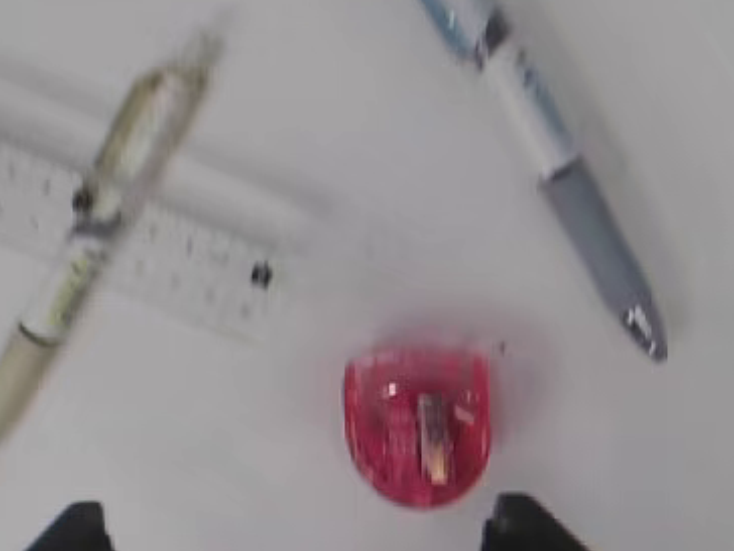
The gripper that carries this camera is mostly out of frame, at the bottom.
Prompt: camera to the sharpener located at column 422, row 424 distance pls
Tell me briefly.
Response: Depth: 0.249 metres.

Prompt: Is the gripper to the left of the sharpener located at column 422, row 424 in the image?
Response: yes

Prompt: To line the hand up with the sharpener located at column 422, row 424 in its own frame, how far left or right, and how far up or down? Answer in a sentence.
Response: The gripper should go 0.035 metres to the right and 0.054 metres down.

